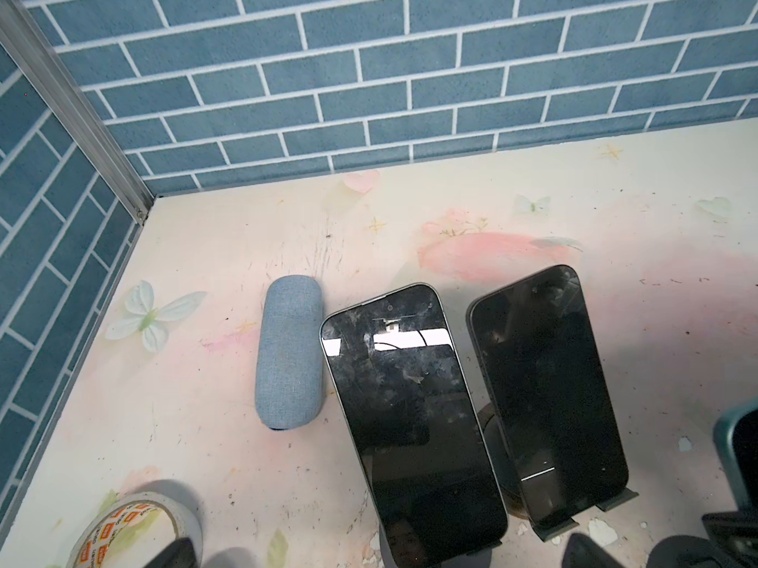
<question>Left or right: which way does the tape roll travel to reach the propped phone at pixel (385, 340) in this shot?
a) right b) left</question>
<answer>a</answer>
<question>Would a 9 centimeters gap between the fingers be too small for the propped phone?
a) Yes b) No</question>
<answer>b</answer>
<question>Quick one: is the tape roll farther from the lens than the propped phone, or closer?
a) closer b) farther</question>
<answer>b</answer>
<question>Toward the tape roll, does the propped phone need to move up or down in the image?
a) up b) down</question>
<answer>b</answer>
